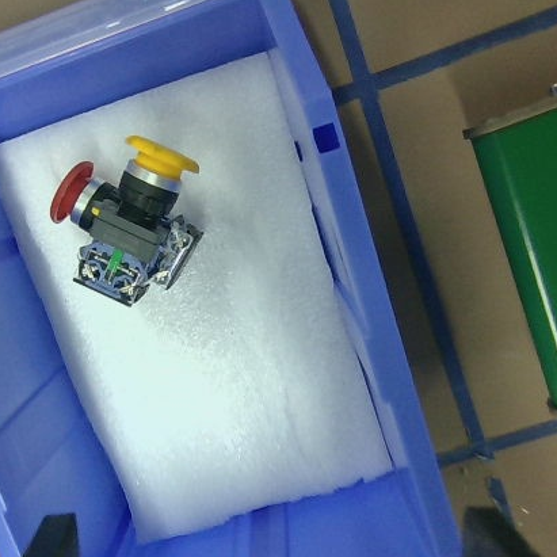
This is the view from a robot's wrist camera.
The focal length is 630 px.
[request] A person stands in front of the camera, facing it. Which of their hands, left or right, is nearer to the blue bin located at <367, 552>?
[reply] Left
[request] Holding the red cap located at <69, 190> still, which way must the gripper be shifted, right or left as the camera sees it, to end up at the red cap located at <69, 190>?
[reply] Left
